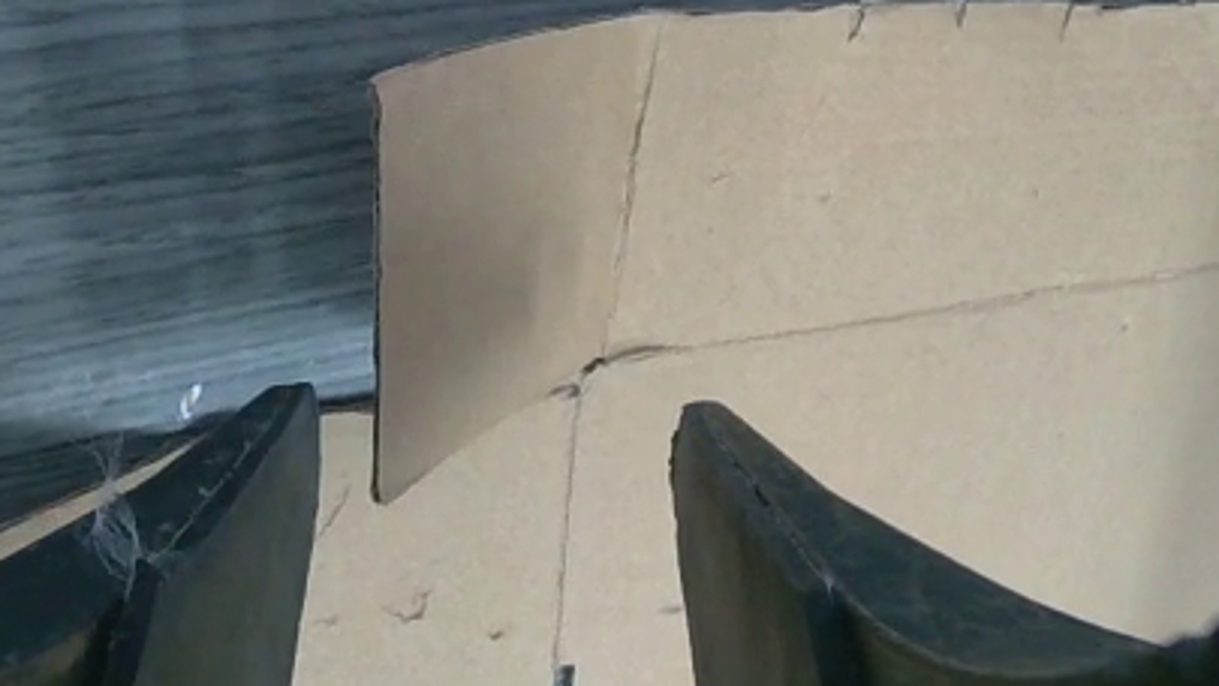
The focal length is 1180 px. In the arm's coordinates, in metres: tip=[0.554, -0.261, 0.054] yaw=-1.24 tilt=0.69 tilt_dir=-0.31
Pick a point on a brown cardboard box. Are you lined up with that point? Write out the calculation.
Brown cardboard box: pixel (1063, 278)
Spot straight below the gripper: (418, 341)
Gap right in the image ≈ 0.146 m
Gap up in the image ≈ -0.015 m (as if seen from straight overhead; perspective puts the point's pixel above the landing spot)
Image right, in the arm's axes = (cos(yaw), sin(yaw)) = (cos(-1.24), sin(-1.24)) = (0.325, -0.946)
Image up, in the arm's axes = (-sin(yaw), cos(yaw)) = (0.946, 0.325)
Move = gap right * image right + gap up * image up = 0.146 * (0.325, -0.946) + (-0.015) * (0.946, 0.325) = (0.033, -0.143) m
Target = tip + move = (0.554, -0.261) + (0.033, -0.143) = (0.587, -0.404) m
Length of the move = sqrt(0.033^2 + (-0.143)^2) = 0.147 m
Lined up (within 0.02 m)? 0.147 >= 0.02, so no
